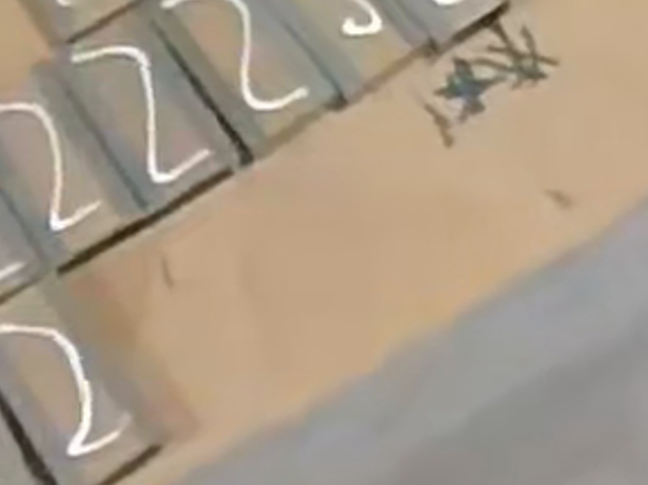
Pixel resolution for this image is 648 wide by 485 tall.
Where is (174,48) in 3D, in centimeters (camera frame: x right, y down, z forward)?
(-5.7, -7.5, 62.3)

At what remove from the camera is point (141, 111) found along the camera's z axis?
0.614m

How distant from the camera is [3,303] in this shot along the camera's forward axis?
0.598 metres

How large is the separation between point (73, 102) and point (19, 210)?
4.8cm

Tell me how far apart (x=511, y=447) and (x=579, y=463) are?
0.026 meters

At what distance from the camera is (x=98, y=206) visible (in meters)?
0.605

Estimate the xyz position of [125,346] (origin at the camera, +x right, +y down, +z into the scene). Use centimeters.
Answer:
(-7.1, 3.8, 58.3)

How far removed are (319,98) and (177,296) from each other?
0.094 meters

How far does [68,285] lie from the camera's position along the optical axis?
23.38 inches

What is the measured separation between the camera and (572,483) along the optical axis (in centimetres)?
57.5

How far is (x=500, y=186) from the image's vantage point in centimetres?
60.1

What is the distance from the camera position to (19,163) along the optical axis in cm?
61.5

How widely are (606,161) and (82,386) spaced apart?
0.701ft

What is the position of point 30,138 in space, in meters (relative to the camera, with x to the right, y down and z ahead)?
(-0.110, -0.039, 0.617)

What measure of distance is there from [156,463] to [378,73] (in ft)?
0.556

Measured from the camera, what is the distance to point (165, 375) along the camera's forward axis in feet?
1.906

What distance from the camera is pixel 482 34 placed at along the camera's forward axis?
0.613 meters

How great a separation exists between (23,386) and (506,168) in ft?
0.644
